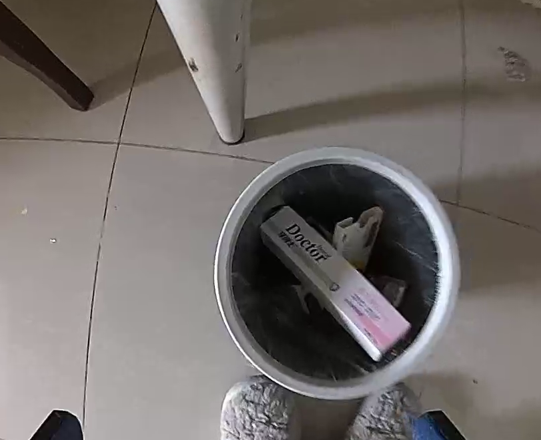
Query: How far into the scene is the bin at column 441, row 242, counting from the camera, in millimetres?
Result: Maybe 391 mm.
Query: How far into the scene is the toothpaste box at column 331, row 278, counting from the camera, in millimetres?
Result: Maybe 426 mm.
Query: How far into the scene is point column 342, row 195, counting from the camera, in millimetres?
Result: Maybe 470 mm.
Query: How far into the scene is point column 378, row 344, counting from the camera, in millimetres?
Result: Maybe 382 mm.
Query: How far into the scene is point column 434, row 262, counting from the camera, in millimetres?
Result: Maybe 404 mm.
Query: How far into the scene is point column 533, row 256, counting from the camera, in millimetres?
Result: Maybe 661 mm.
